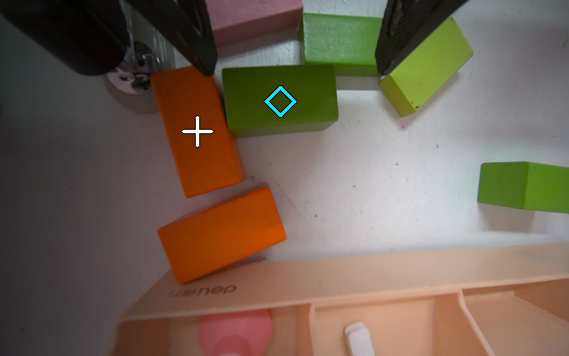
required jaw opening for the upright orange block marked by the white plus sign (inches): 1.2
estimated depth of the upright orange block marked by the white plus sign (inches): 4.1
